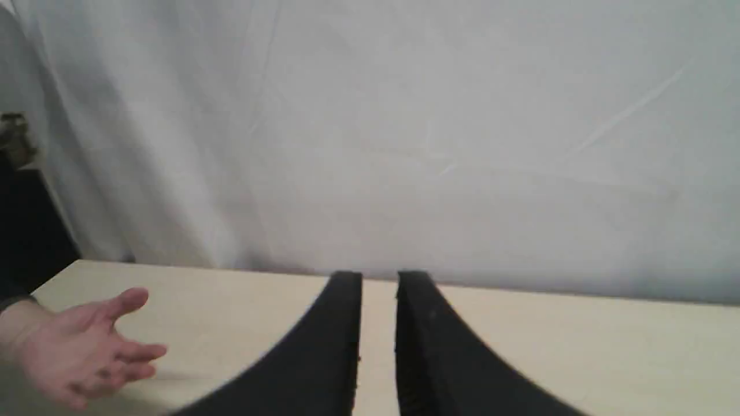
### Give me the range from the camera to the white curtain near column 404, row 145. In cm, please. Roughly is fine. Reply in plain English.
It's about 65 centimeters away.

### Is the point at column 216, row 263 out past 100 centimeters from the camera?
no

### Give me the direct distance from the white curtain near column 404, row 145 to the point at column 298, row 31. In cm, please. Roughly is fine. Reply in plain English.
19 centimeters

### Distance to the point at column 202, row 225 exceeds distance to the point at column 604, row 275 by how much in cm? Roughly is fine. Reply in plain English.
Roughly 13 centimeters.

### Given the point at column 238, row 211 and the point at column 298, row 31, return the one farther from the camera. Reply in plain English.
The point at column 238, row 211 is the more distant one.

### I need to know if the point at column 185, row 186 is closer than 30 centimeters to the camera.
no

